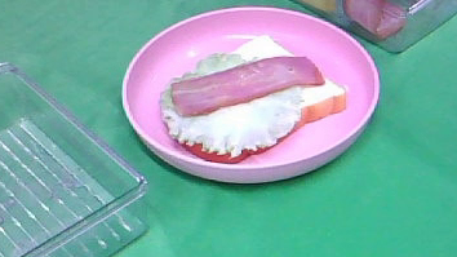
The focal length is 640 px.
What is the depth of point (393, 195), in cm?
48.4
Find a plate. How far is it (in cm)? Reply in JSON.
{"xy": [200, 35], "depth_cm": 58.3}
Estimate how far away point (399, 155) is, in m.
0.512
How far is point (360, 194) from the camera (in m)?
0.485
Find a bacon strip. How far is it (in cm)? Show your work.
Position in the image: (249, 80)
Endpoints: (173, 102), (314, 65)
Apparent span = √((314 − 173)² + (102 − 65)²) = 146 px
Real span ≈ 12.3 cm
Distance from the camera = focal length × real span / apparent span = 640 × 12.3 / 146 = 53.9 cm
